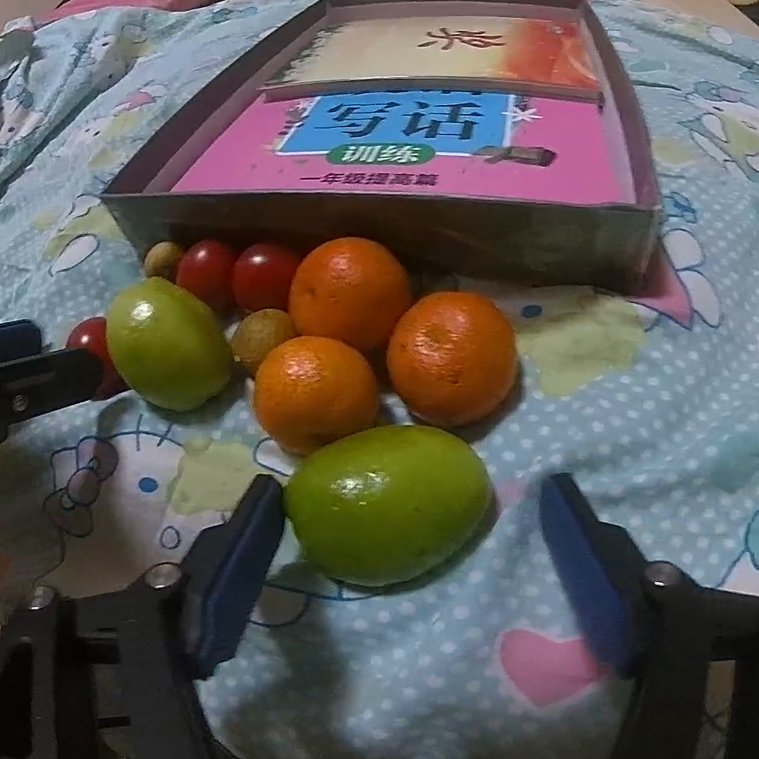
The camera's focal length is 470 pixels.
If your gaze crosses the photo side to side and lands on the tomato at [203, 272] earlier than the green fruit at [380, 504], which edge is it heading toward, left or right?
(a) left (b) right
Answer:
(b)
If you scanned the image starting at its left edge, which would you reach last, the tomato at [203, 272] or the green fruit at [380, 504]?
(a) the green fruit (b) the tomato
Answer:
(a)
